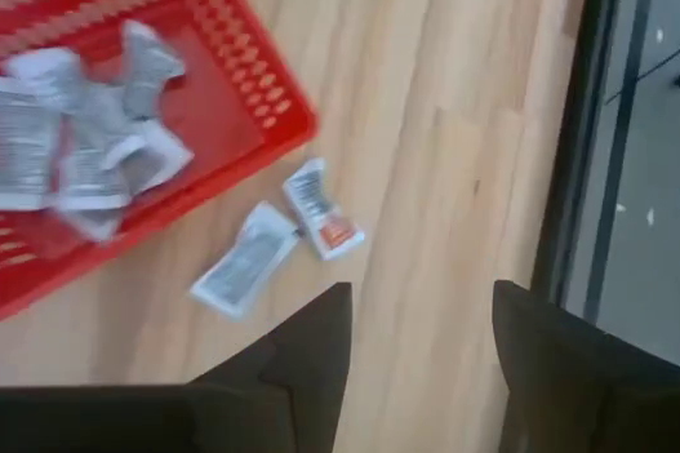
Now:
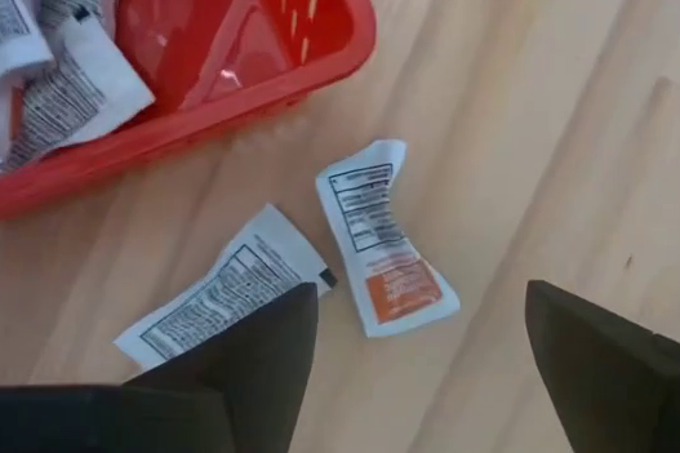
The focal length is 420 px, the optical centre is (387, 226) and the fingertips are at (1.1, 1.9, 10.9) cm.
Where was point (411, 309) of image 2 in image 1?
[342, 241]
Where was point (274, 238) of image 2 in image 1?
[267, 218]
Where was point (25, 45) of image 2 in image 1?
[133, 140]
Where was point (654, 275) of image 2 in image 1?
[453, 206]
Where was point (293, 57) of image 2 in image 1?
[266, 134]
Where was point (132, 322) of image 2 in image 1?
[196, 278]
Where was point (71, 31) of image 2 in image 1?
[142, 127]
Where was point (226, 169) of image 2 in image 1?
[233, 187]
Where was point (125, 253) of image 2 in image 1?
[182, 246]
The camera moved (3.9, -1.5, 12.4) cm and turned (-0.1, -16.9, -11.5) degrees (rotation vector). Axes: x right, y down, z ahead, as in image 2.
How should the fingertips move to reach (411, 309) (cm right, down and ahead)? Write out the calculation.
Match in image 1: (342, 241)
Lens distortion: small
With the camera's turn undone = (342, 241) rotated by (0.1, 16.9, 11.5) degrees = (464, 244)
Parallax in y = 244 - 309 = -65 px
Pixels from centre = 244 - 226 = 18 px
Depth = (focal length · move down - pixels from centre · move ahead) / parallax = (420 · (-1.5) - 18 · 12.4) / (-65) = (-630 - 223.2) / (-65) = -853.2 / (-65) = 13.1 cm
Right of the camera = (x - centre x) · depth / focal length = (411 - 387) · 13.1 / 420 = 0.7 cm
Down from the camera = (y - centre y) · depth / focal length = (309 - 226) · 13.1 / 420 = 2.6 cm
Offset = (right, down, depth) - fingertips = (0.7, 2.6, 13.1) - (1.1, 1.9, 10.9) = (-0.4, 0.7, 2.2) cm
Between the fingers? no
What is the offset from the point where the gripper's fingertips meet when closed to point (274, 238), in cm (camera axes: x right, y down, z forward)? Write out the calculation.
Match in image 1: (267, 218)
Lens distortion: small
With the camera's turn undone = (267, 218) rotated by (0.1, 16.9, 11.5) degrees = (397, 207)
Parallax in x = 397 - 274 = 123 px
Pixels from centre = 397 - 387 = 10 px
Depth = (focal length · move right - pixels from centre · move ahead) / parallax = (420 · 3.9 - 10 · 12.4) / 123 = (1638 - 124) / 123 = 1514 / 123 = 12.3 cm
Right of the camera = (x - centre x) · depth / focal length = (274 - 387) · 12.3 / 420 = -3.3 cm
Down from the camera = (y - centre y) · depth / focal length = (238 - 226) · 12.3 / 420 = 0.4 cm
Offset = (right, down, depth) - fingertips = (-3.3, 0.4, 12.3) - (1.1, 1.9, 10.9) = (-4.4, -1.5, 1.4) cm
Between the fingers? no
